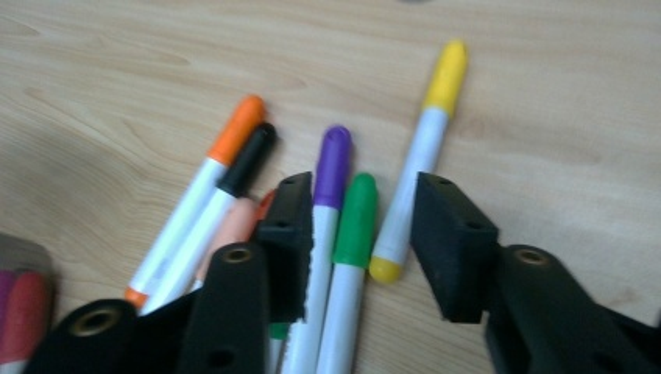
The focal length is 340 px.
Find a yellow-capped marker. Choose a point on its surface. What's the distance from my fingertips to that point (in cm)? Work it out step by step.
Where the fingertips would meet: pixel (356, 206), depth ≈ 11.2 cm
Yellow-capped marker: pixel (388, 254), depth ≈ 15.4 cm
Forward = object depth - fingertip depth = 15.4 - 11.2 = 4.2 cm
Right of the fingertips ≈ 1.8 cm
Down from the fingertips ≈ 2.4 cm
Distance = √(forward² + right² + down²) = √(4.2² + 1.8² + 2.4²) = 5.2 cm
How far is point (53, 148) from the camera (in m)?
0.250
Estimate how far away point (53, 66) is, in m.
0.286
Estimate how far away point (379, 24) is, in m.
0.220
